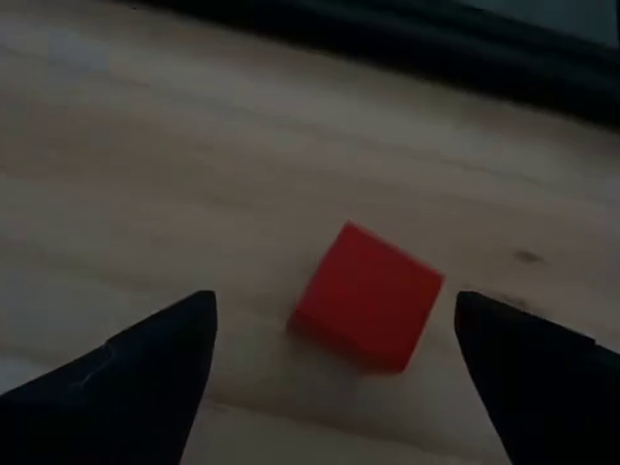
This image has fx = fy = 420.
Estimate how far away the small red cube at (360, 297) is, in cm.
11.1
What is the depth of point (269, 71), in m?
0.17
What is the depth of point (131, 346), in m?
0.07
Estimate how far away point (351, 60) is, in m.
0.17
